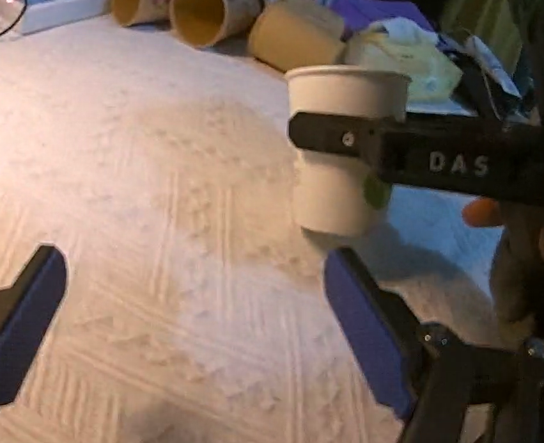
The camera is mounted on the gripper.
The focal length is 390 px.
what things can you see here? there's an upright paper cup, some cups lying on their sides, a pale patterned cloth, black gripper parts, part of a hand and a pile of mixed items at the back.
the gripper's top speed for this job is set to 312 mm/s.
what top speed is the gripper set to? 312 mm/s
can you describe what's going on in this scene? a black gripper arm marked das is next to an upright paper cup on a pale, textured cloth surface. more cups lie on their sides at the back, near a jumble of other items. the open jaws of another gripper show at the bottom of the view.
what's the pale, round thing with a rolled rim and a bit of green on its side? it's a white paper cup with a green mark on it.
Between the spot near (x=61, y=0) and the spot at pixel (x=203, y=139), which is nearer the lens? The spot at pixel (x=203, y=139).
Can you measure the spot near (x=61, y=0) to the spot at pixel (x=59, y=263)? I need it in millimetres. Roughly 340 millimetres.
